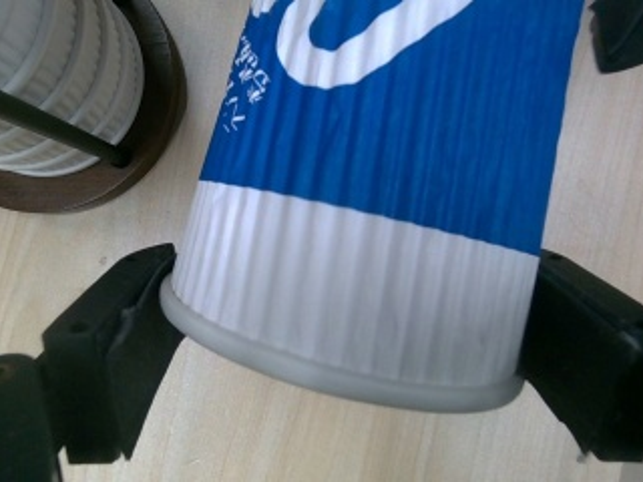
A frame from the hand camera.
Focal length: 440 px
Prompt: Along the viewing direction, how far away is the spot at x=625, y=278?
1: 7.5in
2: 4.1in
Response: 1

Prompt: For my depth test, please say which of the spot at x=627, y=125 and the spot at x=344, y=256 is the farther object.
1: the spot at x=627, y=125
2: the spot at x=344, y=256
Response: 1

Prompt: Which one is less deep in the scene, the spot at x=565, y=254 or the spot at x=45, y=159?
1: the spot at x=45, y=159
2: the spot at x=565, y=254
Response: 1

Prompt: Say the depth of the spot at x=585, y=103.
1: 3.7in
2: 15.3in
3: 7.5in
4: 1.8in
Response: 3

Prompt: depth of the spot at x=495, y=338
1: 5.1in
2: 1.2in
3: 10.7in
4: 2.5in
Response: 4

